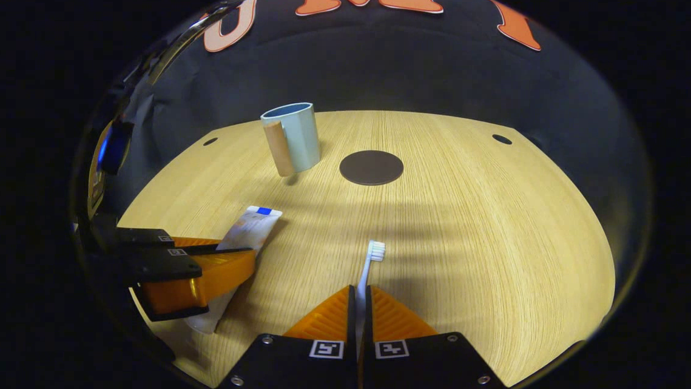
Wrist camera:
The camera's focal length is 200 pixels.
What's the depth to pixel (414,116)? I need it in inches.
16.6 in

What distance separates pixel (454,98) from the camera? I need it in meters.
0.383 m

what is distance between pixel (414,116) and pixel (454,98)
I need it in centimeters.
13.0 cm

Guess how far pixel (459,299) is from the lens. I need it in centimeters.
11.3 cm

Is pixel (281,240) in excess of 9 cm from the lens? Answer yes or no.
yes

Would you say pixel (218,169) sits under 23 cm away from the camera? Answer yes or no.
no

